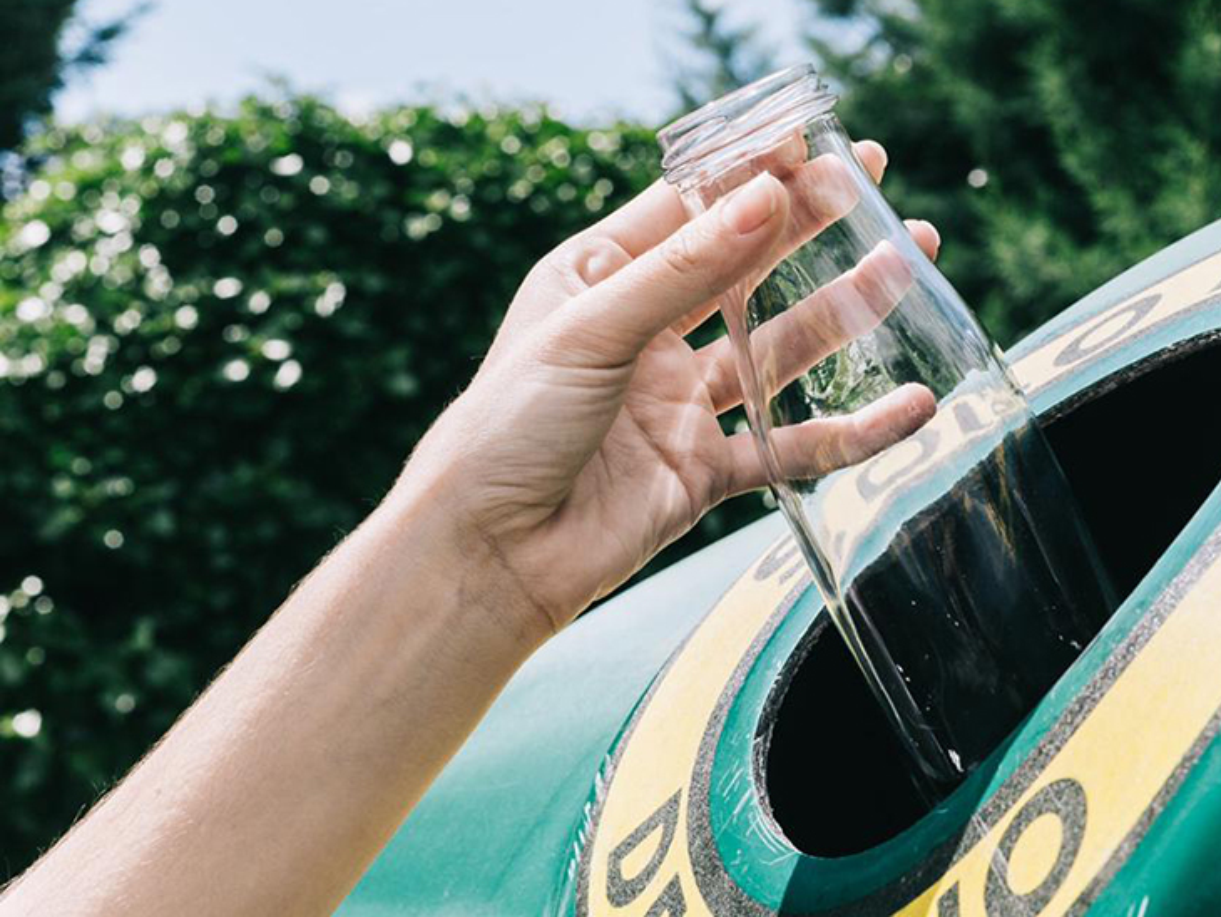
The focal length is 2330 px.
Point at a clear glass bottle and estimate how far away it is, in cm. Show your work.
Position in the image: (895, 439)
Edges: (745, 87), (1011, 725)
Apparent span = √((1011 - 745)² + (725 - 87)²) = 691 px
Actual span ≈ 19.5 cm
Distance = focal length × actual span / apparent span = 2330 × 19.5 / 691 = 65.8 cm
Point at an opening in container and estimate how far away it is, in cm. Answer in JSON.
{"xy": [1129, 529], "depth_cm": 78.5}
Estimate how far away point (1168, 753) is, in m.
0.546
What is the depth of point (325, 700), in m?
0.682
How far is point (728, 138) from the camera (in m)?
0.648
